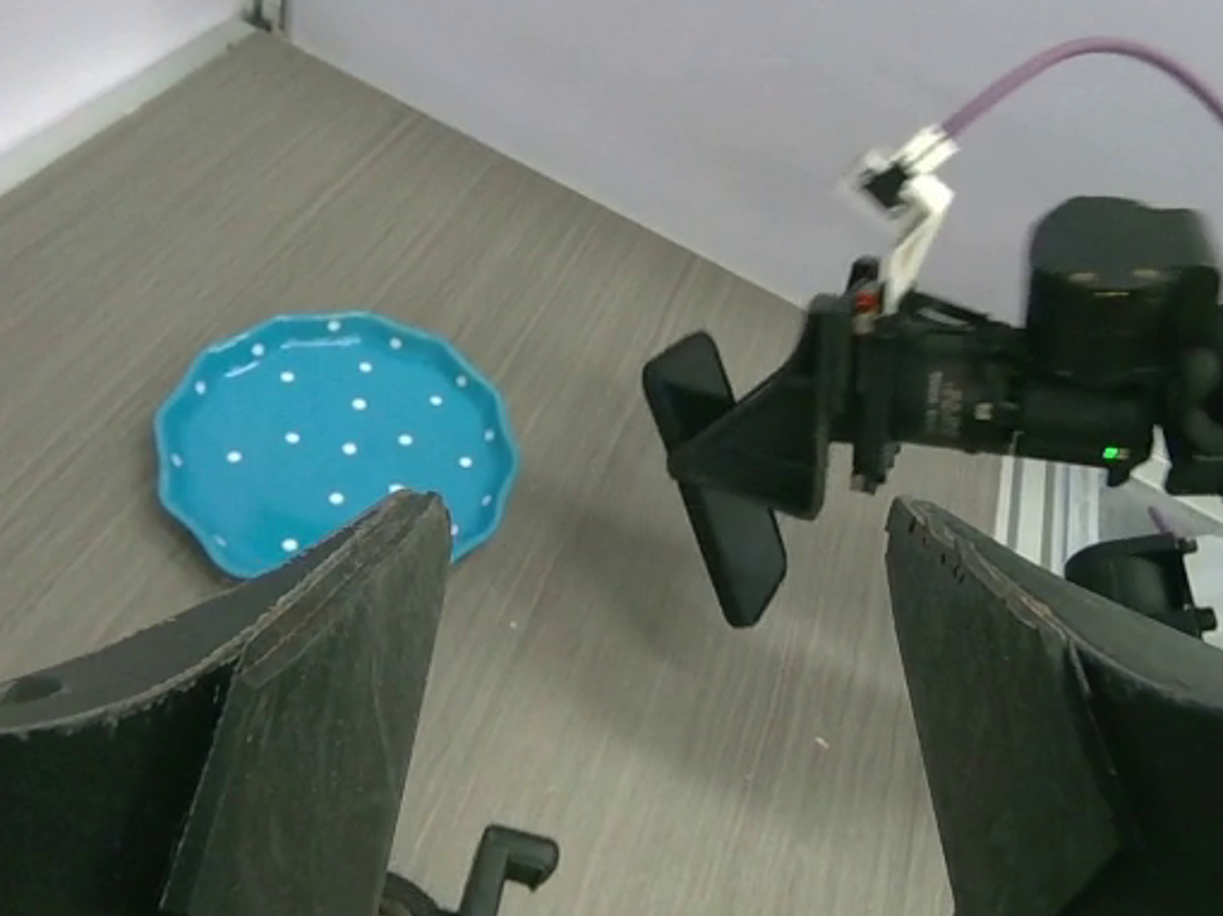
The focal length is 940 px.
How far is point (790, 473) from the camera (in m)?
0.432
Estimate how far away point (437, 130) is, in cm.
77.5
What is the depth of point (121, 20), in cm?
67.3
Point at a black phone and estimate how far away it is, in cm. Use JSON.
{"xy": [687, 384], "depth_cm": 46.6}
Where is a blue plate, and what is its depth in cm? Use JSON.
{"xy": [308, 416], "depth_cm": 55.8}
